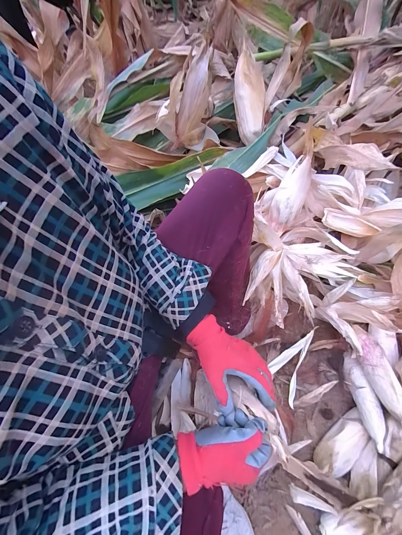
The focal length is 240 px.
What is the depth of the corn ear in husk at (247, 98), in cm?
70.0
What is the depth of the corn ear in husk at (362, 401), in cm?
56.9
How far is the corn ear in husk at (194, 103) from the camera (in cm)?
62.3
